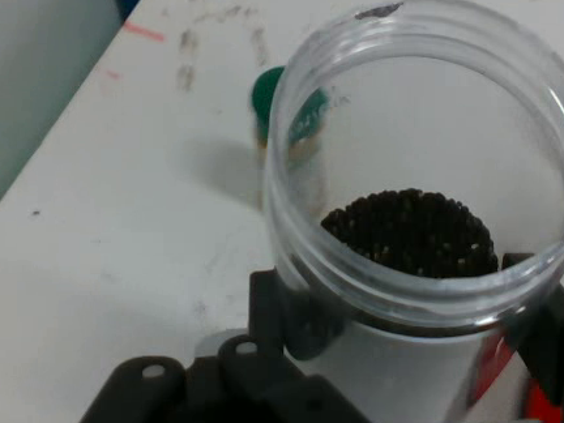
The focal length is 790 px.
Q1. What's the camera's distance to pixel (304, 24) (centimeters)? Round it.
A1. 53 cm

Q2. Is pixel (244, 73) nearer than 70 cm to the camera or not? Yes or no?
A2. yes

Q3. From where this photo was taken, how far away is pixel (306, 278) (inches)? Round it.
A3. 6 in

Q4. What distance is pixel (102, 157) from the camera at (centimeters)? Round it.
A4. 48 cm

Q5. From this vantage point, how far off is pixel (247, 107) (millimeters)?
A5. 496 mm

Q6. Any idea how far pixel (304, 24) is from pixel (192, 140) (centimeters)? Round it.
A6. 12 cm

